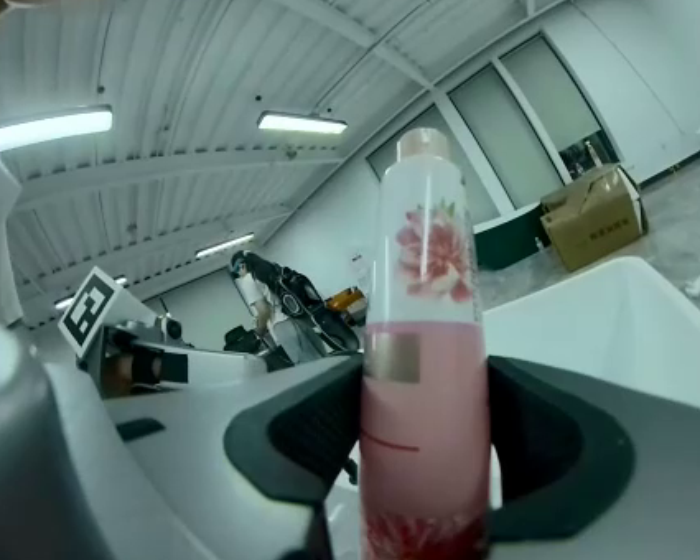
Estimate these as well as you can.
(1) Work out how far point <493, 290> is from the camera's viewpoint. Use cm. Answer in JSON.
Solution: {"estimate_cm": 241.3}
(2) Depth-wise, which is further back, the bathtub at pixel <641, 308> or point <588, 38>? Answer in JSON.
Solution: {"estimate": "point <588, 38>"}
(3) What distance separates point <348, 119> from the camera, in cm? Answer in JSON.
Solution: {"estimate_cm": 325.1}
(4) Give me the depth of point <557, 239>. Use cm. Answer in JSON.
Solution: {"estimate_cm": 158.9}
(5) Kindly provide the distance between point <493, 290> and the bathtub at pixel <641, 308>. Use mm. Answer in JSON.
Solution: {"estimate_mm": 2108}
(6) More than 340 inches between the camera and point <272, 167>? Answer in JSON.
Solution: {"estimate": false}
